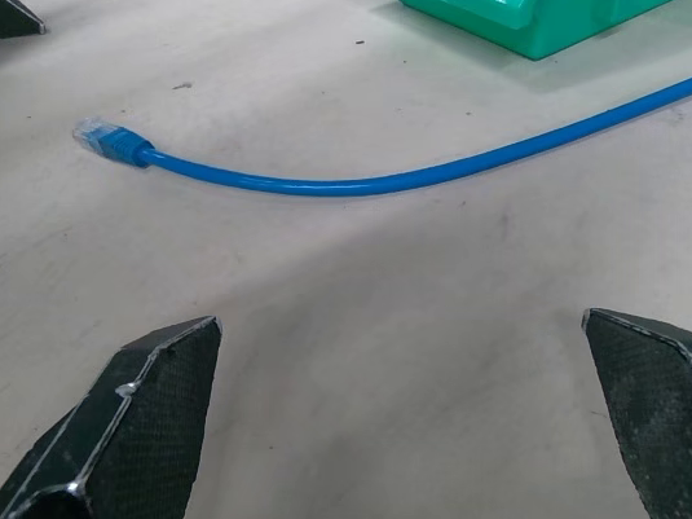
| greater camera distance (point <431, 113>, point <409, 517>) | Point <431, 113>. |
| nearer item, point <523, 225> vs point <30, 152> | Point <523, 225>. |
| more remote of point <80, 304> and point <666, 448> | Point <80, 304>. |
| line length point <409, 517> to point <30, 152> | 18.9 centimetres. |
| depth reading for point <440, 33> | 22.3 centimetres. |
